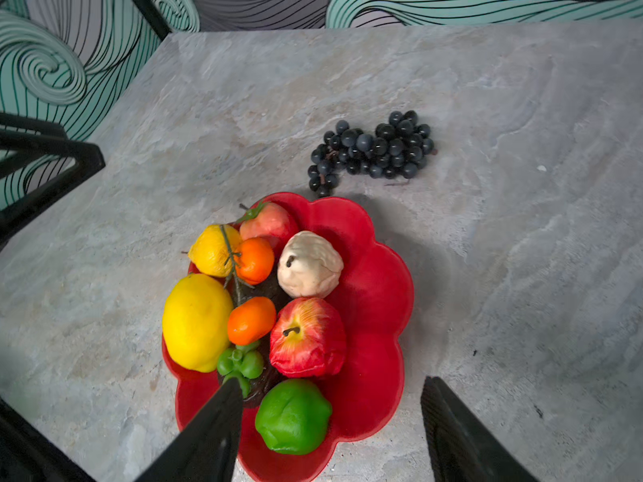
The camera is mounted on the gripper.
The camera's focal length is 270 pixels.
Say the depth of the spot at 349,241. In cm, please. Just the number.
30.3
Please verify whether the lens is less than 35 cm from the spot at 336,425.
Yes.
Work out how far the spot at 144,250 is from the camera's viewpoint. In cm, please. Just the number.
41.3
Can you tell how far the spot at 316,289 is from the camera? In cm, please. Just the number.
26.3
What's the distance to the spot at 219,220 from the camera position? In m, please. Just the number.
0.399
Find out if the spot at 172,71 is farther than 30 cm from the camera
Yes.
